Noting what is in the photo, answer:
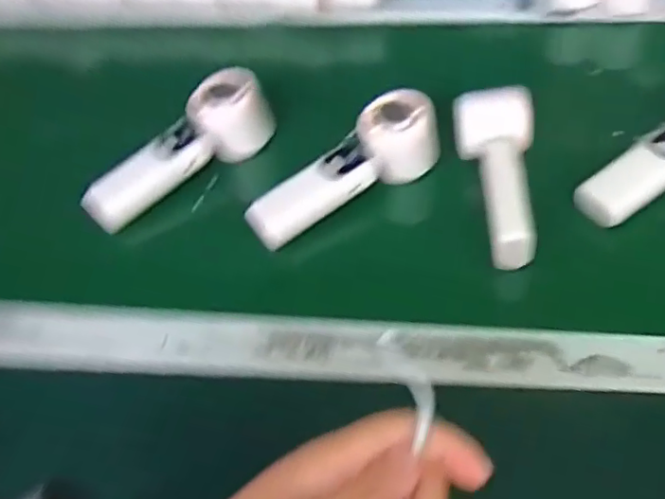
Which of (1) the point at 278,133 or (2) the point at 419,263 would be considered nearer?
(2) the point at 419,263

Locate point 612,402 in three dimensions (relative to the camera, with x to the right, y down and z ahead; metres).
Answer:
(0.266, 0.146, 0.538)

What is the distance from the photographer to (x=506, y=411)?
552mm

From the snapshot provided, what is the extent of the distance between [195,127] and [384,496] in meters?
0.41

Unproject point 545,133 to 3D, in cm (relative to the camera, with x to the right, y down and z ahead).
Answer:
(30.1, -16.3, 81.0)

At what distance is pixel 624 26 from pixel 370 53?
299 millimetres

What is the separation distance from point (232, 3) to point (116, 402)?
17.72 inches

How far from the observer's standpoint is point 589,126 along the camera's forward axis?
2.622ft

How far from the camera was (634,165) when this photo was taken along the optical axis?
44.2 cm

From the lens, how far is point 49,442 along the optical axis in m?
0.46

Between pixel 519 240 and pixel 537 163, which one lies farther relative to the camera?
pixel 537 163

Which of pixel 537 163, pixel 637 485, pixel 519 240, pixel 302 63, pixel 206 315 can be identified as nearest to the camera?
pixel 519 240

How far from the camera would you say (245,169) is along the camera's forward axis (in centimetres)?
59.2

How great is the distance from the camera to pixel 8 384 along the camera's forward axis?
44.2 cm

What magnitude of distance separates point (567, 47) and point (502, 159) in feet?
1.07

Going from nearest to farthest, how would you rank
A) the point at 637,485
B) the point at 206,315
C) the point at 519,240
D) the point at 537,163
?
1. the point at 519,240
2. the point at 206,315
3. the point at 637,485
4. the point at 537,163

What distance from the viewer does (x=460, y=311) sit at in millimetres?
551

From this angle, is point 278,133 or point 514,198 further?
point 278,133

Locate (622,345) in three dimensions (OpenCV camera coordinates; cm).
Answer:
(19.8, 6.5, 38.3)

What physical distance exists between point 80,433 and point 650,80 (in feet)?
2.50

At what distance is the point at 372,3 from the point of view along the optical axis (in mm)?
678

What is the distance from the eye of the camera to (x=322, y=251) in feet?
1.68

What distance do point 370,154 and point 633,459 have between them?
1.212ft
